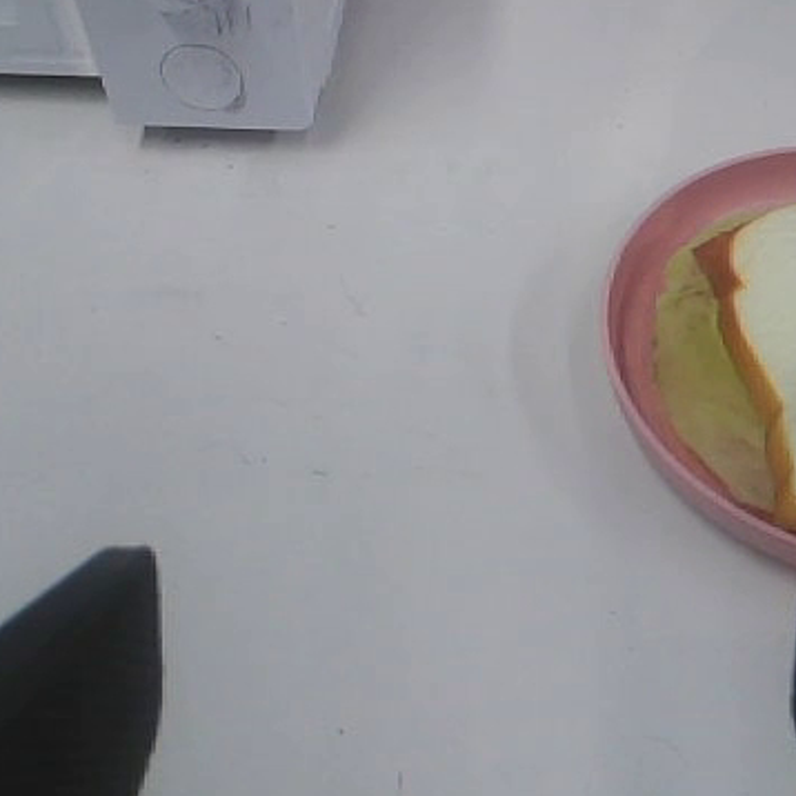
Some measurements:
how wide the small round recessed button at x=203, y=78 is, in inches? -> about 1.4 in
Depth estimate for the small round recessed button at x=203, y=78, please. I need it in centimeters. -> about 49.7 cm
